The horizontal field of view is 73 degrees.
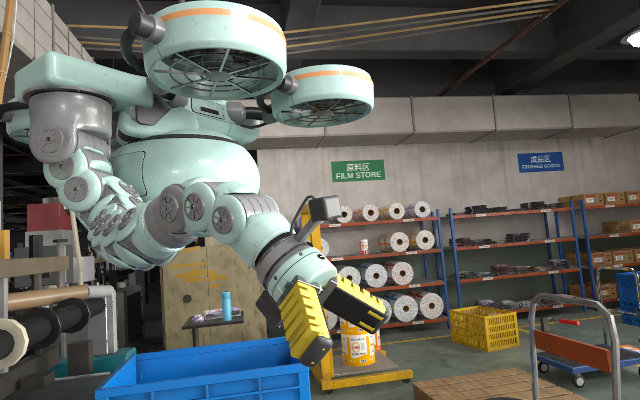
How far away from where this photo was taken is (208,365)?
1852mm

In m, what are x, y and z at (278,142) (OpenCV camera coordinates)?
(-0.546, -0.756, 5.707)

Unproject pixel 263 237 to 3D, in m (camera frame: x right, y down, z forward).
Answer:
(-0.060, 0.040, 0.457)

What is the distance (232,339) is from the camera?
5.106 metres

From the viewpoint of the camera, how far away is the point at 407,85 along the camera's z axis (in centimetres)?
662.9

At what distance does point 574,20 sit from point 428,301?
3887mm

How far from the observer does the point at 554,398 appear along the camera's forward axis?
9.331ft

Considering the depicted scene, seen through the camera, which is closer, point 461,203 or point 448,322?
point 448,322

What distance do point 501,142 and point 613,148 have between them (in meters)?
2.025

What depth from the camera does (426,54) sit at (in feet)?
17.509

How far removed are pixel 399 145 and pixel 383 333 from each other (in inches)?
106.90

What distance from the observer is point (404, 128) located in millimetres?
5736

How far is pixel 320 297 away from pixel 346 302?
29 mm

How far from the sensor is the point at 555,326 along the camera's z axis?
17.643 ft

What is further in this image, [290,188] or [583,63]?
[583,63]

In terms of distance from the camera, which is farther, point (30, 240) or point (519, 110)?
point (519, 110)

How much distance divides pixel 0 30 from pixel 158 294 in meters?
12.160

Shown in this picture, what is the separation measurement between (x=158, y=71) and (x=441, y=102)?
561.5 cm

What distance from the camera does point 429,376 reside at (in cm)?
386.5

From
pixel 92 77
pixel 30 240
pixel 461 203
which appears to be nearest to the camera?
pixel 92 77

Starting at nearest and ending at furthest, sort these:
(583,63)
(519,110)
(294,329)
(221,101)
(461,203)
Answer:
1. (294,329)
2. (221,101)
3. (519,110)
4. (461,203)
5. (583,63)

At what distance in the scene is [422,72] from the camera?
263.64 inches

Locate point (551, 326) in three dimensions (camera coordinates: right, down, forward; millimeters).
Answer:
(2877, 1572, 5393)
